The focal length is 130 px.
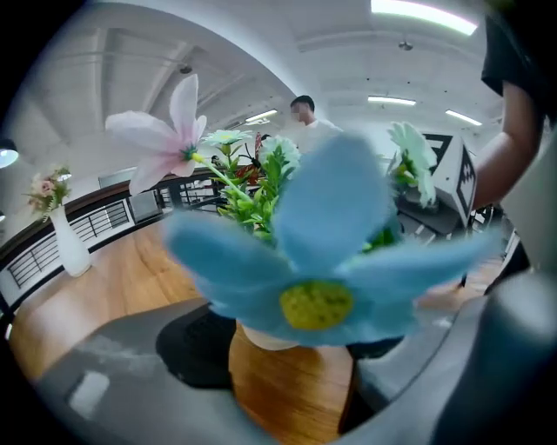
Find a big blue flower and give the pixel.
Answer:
[318, 261]

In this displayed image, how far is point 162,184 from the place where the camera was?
1.754 ft

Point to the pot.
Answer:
(265,335)
